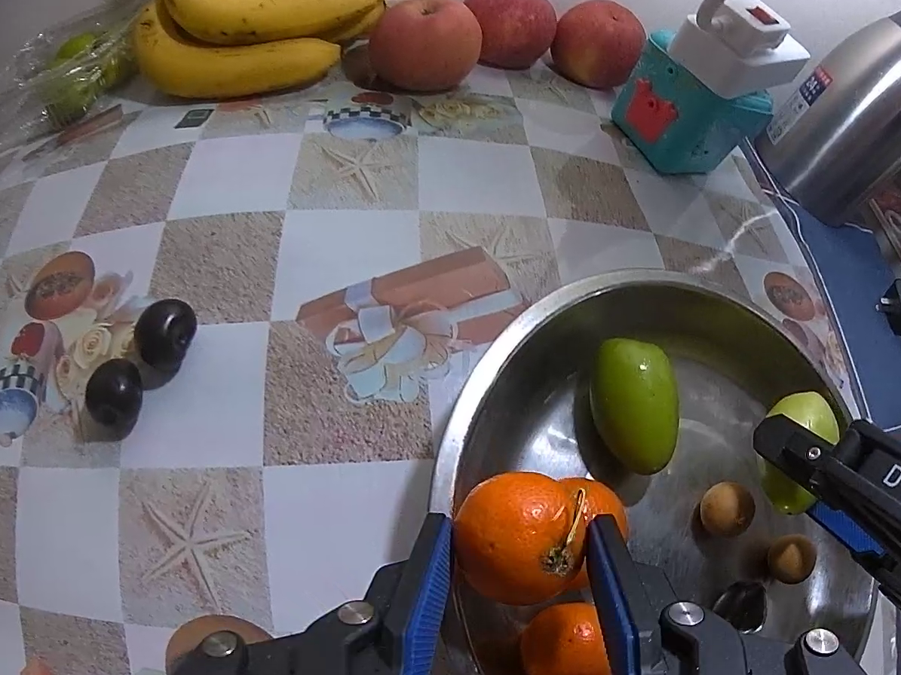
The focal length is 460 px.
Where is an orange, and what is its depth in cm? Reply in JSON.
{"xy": [519, 537], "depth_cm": 10.5}
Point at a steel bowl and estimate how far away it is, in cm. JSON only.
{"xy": [484, 401], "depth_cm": 15.1}
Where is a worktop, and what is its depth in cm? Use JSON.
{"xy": [243, 249], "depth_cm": 17.6}
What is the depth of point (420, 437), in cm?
17.3
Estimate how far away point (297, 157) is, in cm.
19.9
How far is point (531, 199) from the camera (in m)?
0.230
